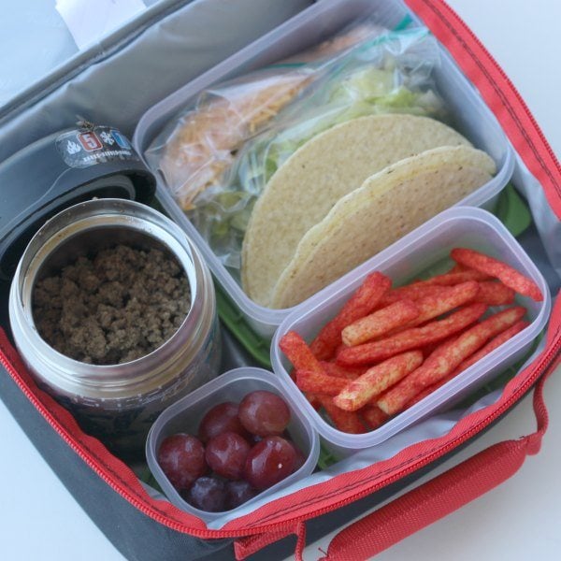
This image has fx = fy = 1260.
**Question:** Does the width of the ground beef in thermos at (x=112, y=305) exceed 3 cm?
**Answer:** yep

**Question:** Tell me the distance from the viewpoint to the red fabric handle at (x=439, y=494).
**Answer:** The camera is 52.6 cm from the red fabric handle at (x=439, y=494).

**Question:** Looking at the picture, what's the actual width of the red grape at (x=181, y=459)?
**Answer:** It measures about 2.4 cm.

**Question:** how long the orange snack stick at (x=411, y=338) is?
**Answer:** Around 7.1 cm, longest side.

